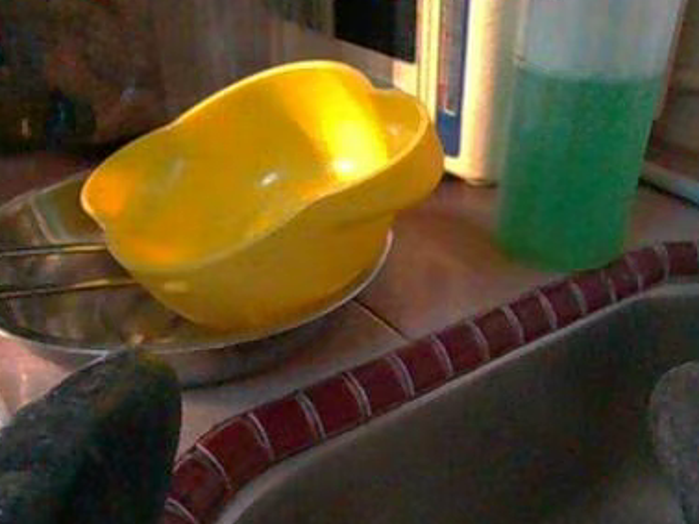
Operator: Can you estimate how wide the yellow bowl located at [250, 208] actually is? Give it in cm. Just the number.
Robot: 10.7
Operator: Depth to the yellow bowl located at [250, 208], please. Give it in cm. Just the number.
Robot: 30.5
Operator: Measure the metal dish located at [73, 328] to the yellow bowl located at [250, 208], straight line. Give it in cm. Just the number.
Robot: 8.6
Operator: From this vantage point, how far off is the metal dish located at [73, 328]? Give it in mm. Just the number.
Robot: 268
